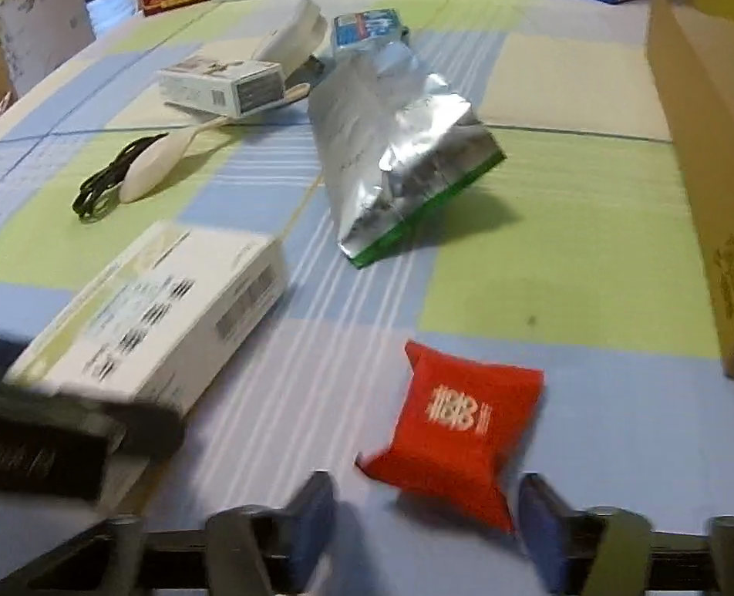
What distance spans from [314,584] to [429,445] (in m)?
0.057

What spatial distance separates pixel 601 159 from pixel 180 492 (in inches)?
10.42

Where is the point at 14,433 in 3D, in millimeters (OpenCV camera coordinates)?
(-71, 25, 98)

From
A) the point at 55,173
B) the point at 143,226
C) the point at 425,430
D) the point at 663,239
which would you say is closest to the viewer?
the point at 425,430

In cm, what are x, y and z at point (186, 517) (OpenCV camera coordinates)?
(-6.0, 7.0, 17.2)

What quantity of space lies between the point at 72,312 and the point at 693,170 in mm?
289

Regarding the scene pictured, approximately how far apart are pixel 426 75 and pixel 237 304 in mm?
139

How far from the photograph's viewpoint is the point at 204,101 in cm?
36.9

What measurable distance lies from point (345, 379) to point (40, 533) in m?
0.128

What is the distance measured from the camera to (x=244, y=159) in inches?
13.32

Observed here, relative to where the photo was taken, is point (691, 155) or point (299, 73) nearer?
point (691, 155)

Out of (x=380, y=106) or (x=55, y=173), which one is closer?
(x=380, y=106)

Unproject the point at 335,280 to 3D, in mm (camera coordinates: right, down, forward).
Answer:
(-14, -8, 247)

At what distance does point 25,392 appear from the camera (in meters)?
0.115

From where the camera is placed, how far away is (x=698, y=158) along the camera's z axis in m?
0.242

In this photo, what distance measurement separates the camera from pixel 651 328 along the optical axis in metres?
0.204

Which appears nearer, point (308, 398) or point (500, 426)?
point (500, 426)

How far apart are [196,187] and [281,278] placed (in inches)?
4.87

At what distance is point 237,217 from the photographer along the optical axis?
0.294m

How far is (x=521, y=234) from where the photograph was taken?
254mm

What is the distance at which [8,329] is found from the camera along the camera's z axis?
25.6cm

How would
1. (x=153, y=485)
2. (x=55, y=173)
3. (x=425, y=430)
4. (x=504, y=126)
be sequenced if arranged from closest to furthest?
(x=425, y=430)
(x=153, y=485)
(x=504, y=126)
(x=55, y=173)

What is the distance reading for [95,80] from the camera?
1.663 ft
